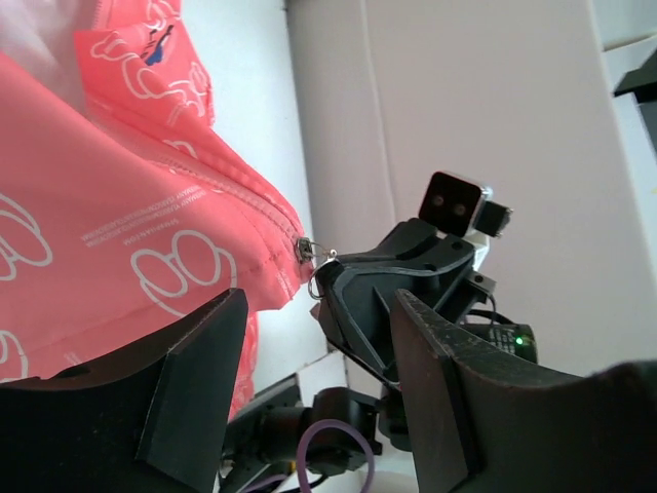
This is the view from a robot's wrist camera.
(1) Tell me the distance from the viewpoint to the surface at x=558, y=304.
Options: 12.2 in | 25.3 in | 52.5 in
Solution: 25.3 in
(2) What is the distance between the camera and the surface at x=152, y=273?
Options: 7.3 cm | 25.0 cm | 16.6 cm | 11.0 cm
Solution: 16.6 cm
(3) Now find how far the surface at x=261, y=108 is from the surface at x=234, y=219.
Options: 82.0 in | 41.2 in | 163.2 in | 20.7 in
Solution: 20.7 in
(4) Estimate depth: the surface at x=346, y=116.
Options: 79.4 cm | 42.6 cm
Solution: 79.4 cm
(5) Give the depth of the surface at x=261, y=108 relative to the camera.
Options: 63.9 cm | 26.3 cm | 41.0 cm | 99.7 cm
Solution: 63.9 cm
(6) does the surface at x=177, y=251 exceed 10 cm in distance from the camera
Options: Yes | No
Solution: Yes
